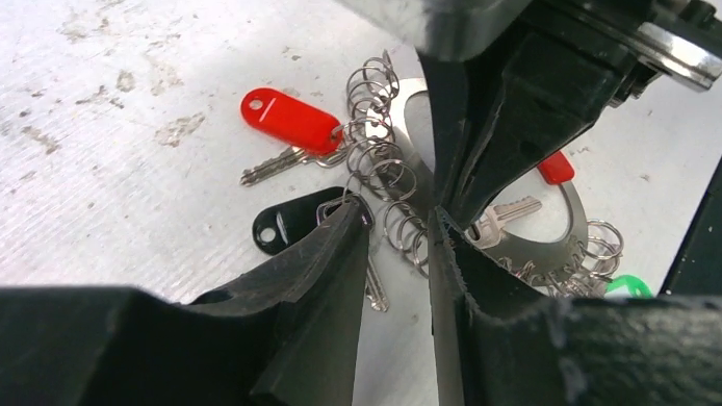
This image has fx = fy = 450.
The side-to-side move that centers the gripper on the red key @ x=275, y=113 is 5.7cm left.
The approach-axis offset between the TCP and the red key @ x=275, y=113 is 6.6cm.
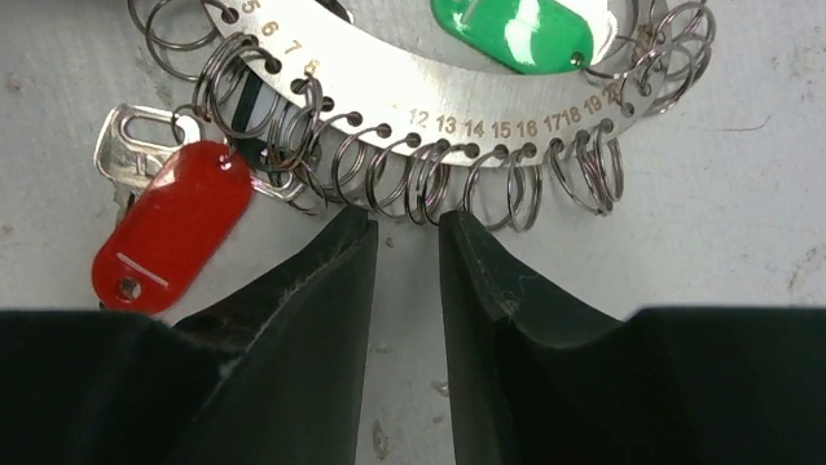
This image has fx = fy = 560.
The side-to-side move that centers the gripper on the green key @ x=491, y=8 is 2.4cm right.
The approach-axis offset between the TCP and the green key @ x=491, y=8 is 4.7cm.
